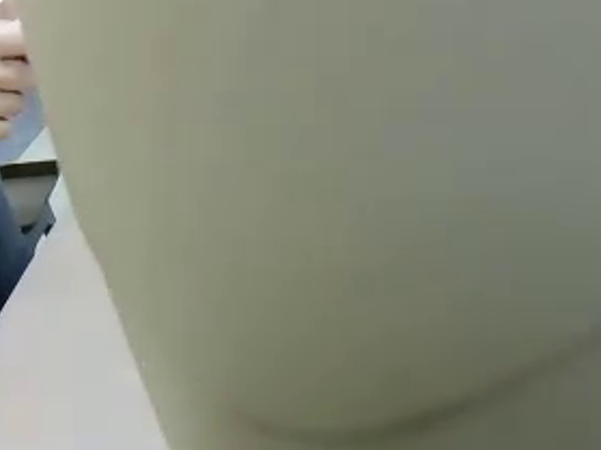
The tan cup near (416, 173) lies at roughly 5.1 centimeters from the camera.
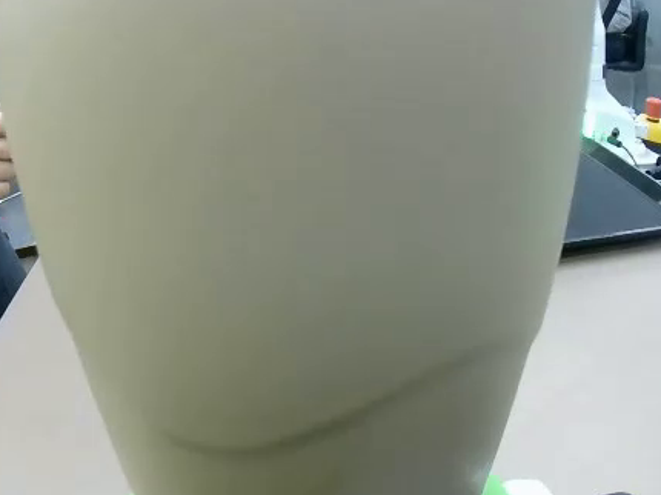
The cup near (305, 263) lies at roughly 5.2 centimeters from the camera.
